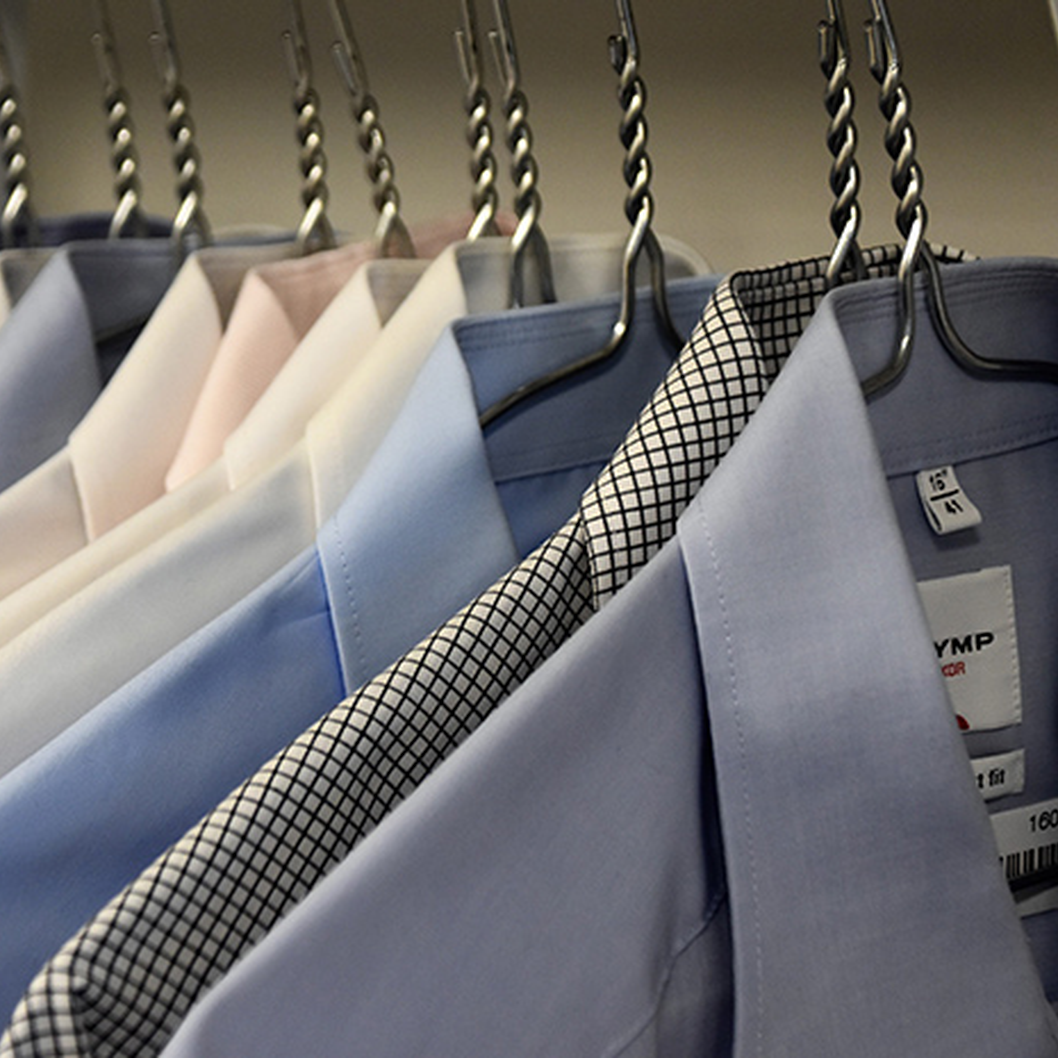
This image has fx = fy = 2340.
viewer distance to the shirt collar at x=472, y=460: 0.597 meters.
